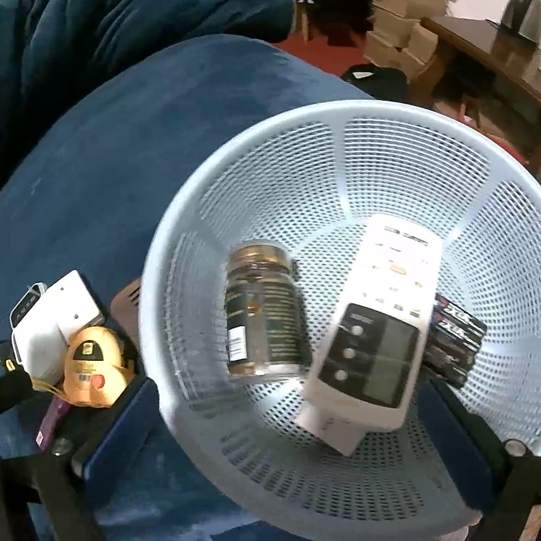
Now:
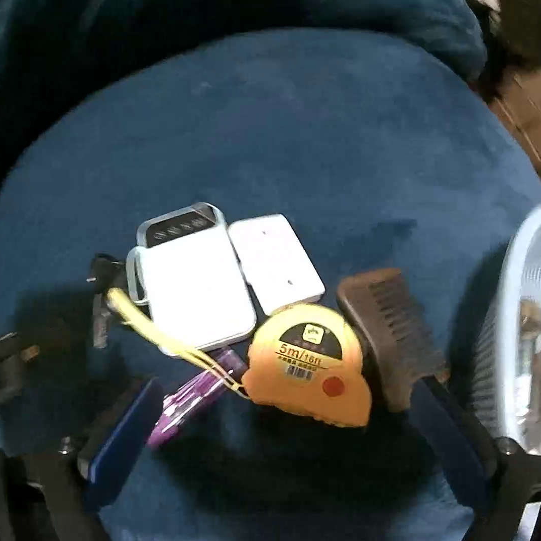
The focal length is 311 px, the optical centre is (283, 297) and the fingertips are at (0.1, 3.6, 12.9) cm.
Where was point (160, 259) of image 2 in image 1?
[20, 332]
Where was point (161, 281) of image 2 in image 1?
[24, 347]
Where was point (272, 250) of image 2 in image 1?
[67, 299]
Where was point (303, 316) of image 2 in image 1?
[82, 337]
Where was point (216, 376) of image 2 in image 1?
[57, 396]
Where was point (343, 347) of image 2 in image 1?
[103, 350]
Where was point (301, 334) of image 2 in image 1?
[82, 351]
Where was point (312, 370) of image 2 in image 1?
[90, 373]
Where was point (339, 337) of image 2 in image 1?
[100, 344]
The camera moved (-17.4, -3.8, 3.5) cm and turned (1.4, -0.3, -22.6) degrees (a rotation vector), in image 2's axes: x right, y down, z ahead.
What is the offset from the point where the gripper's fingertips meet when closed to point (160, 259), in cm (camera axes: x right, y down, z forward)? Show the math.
Same point in image 1: (20, 332)
Lens distortion: too large to triangulate
Depth by eye ≈ 19.0 cm
Right of the camera ≈ -8.0 cm
Down from the camera ≈ -2.5 cm
Offset = (right, down, depth) - fingertips = (-8.0, -2.5, 19.0) - (0.1, 3.6, 12.9) = (-8.1, -6.1, 6.1) cm
Would closing now pinch that exact spot? no
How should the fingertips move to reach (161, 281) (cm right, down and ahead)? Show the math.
Same point in image 1: (24, 347)
Lens distortion: too large to triangulate
Depth by eye ≈ 18.5 cm
Right of the camera ≈ -7.7 cm
Down from the camera ≈ -1.0 cm
Offset = (right, down, depth) - fingertips = (-7.7, -1.0, 18.5) - (0.1, 3.6, 12.9) = (-7.8, -4.6, 5.6) cm
Would closing now pinch that exact spot? no
